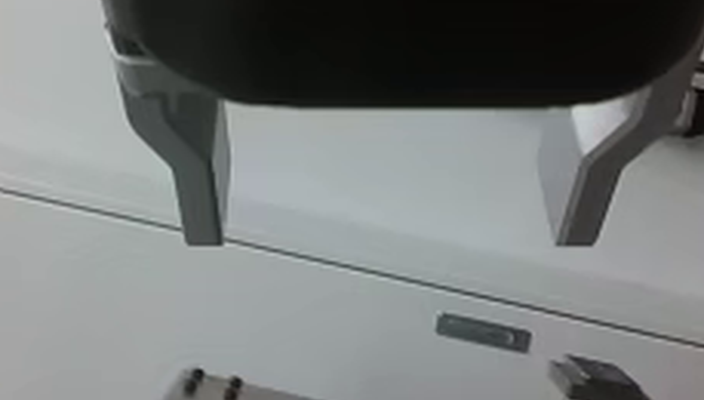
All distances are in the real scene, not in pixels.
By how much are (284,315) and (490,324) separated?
0.853 ft

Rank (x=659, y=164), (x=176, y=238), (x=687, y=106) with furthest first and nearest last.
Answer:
(x=659, y=164) → (x=687, y=106) → (x=176, y=238)

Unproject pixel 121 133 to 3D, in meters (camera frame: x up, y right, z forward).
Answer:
(0.101, -0.353, 1.416)

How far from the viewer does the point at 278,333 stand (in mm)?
1191

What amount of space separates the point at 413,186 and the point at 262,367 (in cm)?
35.6

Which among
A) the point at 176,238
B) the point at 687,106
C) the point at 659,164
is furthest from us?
the point at 659,164

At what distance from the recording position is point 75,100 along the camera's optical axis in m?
1.412

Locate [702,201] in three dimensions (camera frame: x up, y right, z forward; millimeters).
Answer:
(-2, 511, 1385)

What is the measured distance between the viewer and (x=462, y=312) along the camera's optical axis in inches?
46.60

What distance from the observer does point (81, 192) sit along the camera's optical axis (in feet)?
3.926

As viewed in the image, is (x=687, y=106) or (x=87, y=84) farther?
(x=87, y=84)

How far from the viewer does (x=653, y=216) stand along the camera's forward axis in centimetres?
139.1

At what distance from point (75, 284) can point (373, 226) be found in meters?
0.435

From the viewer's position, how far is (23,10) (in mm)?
1395

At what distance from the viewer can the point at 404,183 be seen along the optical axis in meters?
1.370

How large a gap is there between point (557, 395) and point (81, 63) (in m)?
0.836

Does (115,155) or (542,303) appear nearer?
(542,303)

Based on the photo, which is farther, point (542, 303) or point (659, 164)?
point (659, 164)

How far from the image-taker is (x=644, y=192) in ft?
4.551

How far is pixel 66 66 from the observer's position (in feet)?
4.611

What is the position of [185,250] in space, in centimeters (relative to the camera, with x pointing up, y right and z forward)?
(-6.4, -21.1, 117.9)

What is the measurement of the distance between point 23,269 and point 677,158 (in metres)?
0.927

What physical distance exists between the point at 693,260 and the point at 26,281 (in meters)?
0.941
